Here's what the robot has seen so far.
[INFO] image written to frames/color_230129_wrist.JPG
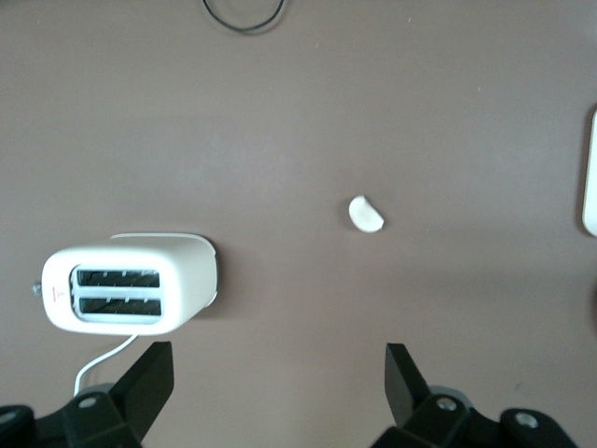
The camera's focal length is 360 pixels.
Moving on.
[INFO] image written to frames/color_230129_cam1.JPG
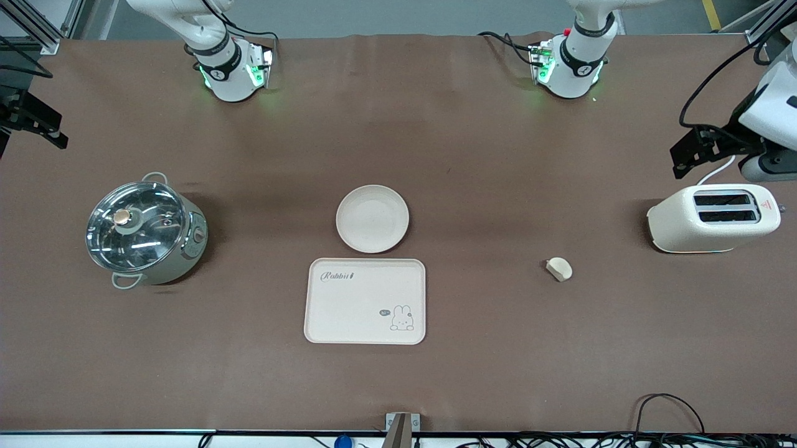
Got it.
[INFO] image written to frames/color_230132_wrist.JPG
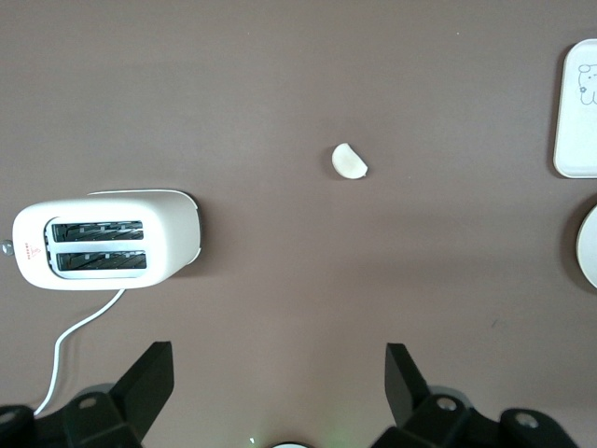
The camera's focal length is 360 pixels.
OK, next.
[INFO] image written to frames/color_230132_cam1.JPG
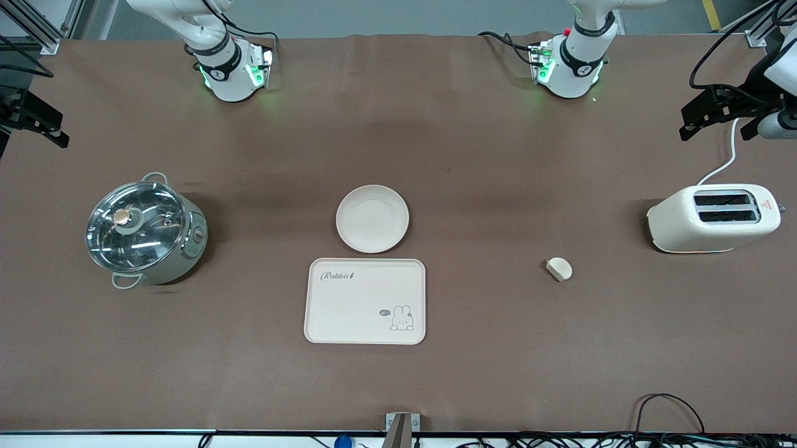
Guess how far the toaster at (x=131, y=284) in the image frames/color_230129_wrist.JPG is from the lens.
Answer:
562 millimetres
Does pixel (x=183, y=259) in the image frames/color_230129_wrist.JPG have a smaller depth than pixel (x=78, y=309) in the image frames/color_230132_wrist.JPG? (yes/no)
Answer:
Yes
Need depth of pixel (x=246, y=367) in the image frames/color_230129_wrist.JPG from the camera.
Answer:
679 millimetres
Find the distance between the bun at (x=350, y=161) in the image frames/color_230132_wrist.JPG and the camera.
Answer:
606 millimetres
